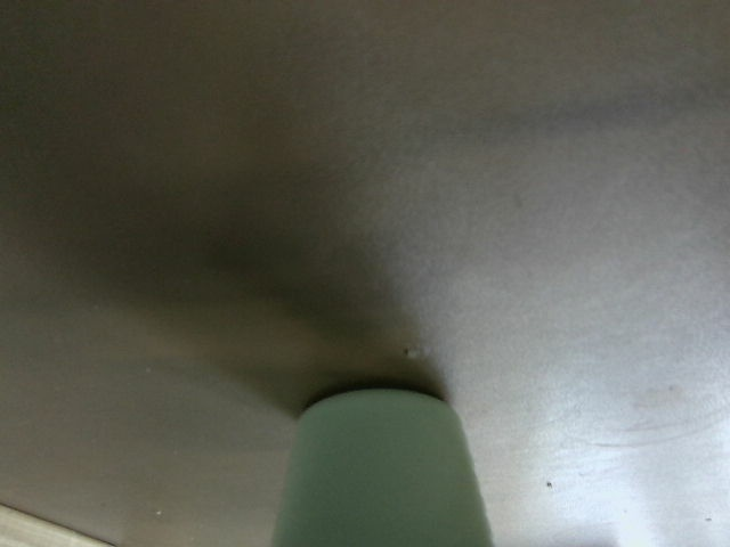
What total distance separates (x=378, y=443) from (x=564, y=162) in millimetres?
90

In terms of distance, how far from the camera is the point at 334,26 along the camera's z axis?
0.077 meters

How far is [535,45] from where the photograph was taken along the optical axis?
7.9 cm

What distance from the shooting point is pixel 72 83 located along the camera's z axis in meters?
0.084

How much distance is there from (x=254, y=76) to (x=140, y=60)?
17 mm

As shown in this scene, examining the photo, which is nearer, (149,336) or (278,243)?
(278,243)

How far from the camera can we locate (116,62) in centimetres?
8.1

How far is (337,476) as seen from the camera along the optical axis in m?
0.141

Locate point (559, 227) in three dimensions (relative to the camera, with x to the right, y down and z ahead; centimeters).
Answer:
(4.0, -0.9, 11.0)

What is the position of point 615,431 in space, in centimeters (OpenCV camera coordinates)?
(9.2, 5.9, 19.5)

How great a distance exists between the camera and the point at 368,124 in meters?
0.090

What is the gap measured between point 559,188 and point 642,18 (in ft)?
0.108

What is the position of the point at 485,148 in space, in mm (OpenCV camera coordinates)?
(21, -22, 94)

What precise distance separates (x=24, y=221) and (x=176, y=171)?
3.8 centimetres

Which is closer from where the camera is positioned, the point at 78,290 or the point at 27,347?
the point at 78,290

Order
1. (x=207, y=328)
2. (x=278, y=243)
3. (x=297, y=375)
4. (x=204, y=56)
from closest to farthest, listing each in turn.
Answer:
(x=204, y=56)
(x=278, y=243)
(x=207, y=328)
(x=297, y=375)

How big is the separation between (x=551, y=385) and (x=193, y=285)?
0.367 feet

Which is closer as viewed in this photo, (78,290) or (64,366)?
(78,290)

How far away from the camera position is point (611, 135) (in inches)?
3.60

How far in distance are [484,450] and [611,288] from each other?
0.355 ft

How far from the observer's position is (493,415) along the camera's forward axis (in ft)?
0.601

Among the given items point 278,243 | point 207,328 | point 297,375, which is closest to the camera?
point 278,243

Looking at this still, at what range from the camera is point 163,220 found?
10.8 cm
